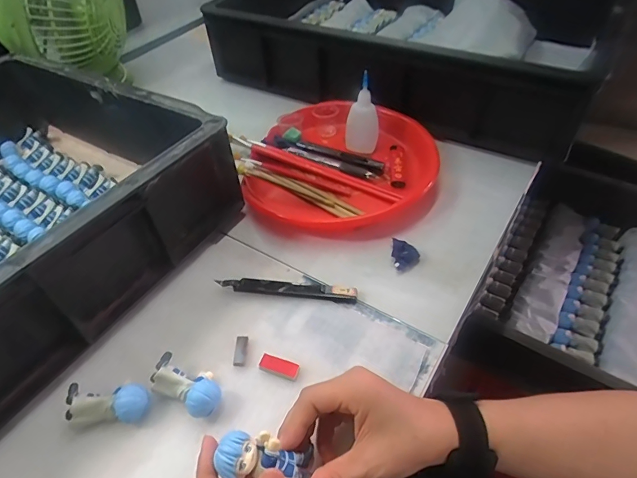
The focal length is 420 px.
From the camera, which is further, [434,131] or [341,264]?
[434,131]

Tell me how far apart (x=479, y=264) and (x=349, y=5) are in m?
0.708

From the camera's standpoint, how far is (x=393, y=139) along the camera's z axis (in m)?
0.584

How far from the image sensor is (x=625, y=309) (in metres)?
0.625

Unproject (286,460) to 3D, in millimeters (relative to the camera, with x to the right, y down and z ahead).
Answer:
(-20, 143, 268)

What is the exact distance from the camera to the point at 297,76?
65.6 cm

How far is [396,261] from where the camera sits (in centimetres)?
44.1

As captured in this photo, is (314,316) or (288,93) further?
(288,93)

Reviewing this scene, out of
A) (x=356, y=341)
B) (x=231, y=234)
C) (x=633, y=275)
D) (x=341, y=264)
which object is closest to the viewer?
(x=356, y=341)

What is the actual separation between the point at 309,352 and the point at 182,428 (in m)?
0.118

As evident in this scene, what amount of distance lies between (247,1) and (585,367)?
36.61 inches

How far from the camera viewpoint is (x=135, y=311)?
0.409 meters

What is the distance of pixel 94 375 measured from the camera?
1.193 ft

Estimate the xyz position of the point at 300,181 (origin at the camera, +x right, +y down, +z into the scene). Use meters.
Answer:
(-0.023, -0.072, 0.526)

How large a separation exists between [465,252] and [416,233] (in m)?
0.057

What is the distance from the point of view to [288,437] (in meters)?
0.278

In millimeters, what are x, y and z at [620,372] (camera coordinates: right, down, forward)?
(413, 183, 570)

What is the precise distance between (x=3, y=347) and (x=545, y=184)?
2.661ft

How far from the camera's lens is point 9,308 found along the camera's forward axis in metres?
0.313

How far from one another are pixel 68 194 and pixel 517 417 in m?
0.526

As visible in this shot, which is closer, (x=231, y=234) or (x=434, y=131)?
(x=231, y=234)

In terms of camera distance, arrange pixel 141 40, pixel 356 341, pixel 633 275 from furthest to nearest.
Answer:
pixel 141 40 > pixel 633 275 > pixel 356 341

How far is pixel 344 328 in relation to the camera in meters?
0.390
